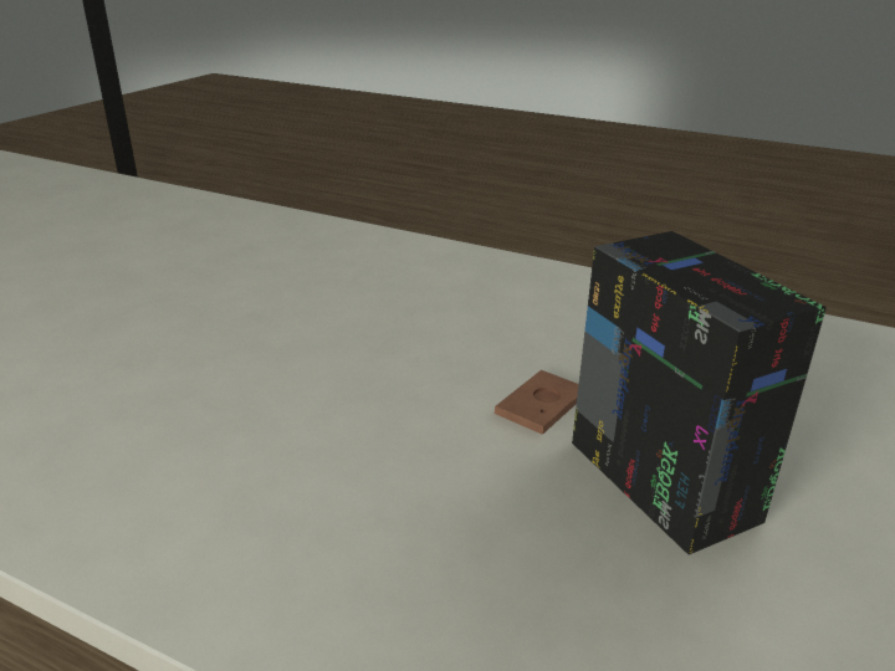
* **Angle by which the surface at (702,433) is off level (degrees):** 90
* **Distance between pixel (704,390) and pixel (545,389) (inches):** 9.3
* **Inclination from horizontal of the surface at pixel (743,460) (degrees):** 90
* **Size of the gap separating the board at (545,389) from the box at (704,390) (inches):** 1.0
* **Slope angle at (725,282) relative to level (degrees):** 0
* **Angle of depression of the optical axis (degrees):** 29
